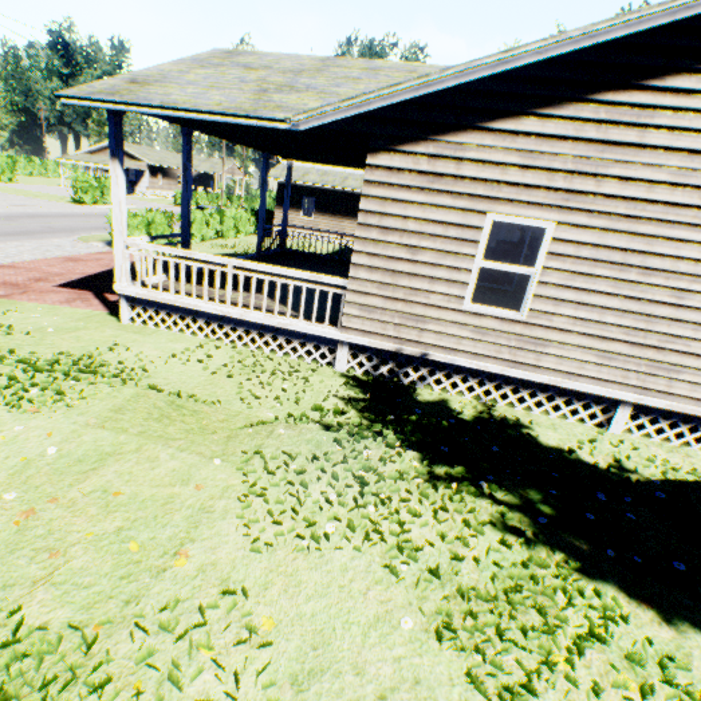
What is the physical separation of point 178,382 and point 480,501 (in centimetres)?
504

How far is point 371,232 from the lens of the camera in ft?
25.0

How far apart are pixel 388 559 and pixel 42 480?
10.4 feet

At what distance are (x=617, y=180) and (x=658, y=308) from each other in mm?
2105

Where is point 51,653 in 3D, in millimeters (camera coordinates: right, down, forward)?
(-1724, 1747, 2286)

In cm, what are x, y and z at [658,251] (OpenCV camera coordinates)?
(463, -148, 689)

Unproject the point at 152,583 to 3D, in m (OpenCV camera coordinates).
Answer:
(-1.38, 1.62, 2.82)

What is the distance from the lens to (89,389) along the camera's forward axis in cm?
537

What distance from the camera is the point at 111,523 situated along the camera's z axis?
328cm

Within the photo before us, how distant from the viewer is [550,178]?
6881 mm

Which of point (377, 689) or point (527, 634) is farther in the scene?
point (527, 634)

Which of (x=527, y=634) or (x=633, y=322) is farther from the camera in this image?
(x=633, y=322)

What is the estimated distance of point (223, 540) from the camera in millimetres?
3273

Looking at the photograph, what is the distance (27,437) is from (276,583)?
320 cm

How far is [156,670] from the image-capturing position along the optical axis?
2306mm

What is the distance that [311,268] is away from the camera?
597 inches

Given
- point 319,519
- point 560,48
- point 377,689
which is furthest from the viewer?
point 560,48

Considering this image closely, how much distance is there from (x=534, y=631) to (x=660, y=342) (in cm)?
606

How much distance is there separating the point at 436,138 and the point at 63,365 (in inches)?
260

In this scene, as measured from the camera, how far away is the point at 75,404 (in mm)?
4982

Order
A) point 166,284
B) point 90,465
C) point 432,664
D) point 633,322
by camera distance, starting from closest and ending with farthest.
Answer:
point 432,664
point 90,465
point 633,322
point 166,284

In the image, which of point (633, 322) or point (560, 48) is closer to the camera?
point (560, 48)

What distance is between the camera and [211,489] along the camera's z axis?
12.6 ft
